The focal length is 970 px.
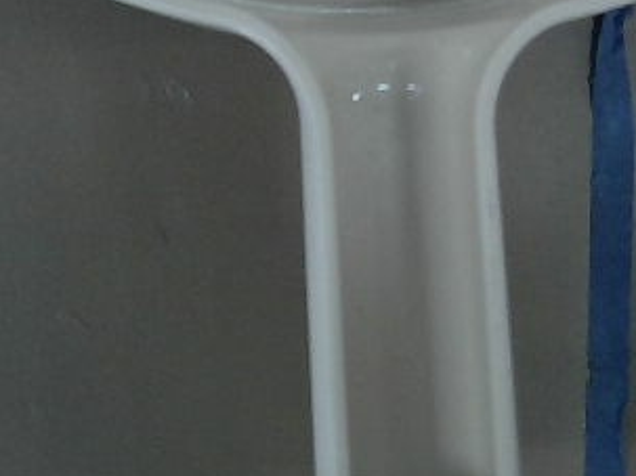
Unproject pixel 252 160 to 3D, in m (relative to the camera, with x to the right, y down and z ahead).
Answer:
(-0.015, -0.018, 0.222)

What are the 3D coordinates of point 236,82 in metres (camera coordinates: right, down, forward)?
(-0.019, -0.035, 0.221)

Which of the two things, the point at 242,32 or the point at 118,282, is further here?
the point at 118,282

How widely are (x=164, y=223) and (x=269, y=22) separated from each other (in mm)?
79

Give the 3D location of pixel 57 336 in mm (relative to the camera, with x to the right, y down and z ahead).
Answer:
(-59, 23, 223)

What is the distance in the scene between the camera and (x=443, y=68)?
6.01 inches

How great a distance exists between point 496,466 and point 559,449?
9.3cm

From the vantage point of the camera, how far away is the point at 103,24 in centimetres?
21.9

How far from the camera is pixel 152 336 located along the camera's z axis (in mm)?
224

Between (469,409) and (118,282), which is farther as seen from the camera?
(118,282)

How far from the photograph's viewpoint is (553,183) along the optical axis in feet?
0.738

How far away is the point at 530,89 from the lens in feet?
0.733

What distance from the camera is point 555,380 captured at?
0.747 feet

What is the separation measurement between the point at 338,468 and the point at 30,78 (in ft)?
0.407

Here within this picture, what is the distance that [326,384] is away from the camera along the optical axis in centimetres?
14.4

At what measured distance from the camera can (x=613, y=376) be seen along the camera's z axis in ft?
0.749

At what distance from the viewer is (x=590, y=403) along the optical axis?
0.228m

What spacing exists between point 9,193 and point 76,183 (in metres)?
0.015

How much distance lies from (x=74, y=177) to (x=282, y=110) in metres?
0.049

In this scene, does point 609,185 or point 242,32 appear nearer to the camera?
point 242,32
